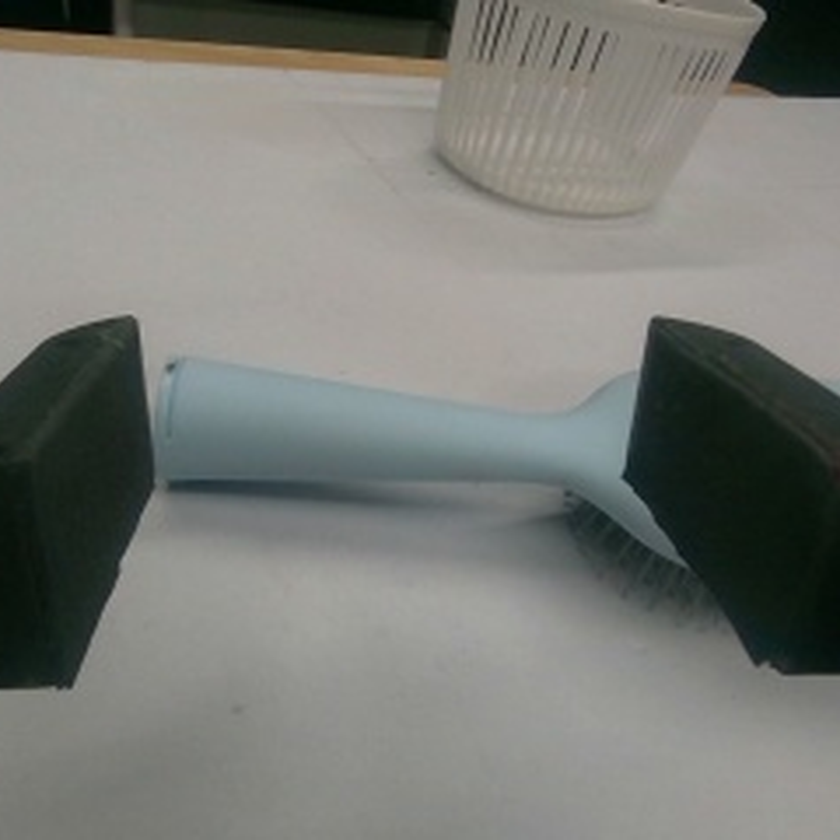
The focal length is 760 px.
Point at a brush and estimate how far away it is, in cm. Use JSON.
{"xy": [253, 425], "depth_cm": 17.7}
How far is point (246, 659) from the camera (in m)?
0.160
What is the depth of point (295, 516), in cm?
19.1
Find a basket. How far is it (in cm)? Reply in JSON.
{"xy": [586, 78], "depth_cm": 31.6}
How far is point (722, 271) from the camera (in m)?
0.355
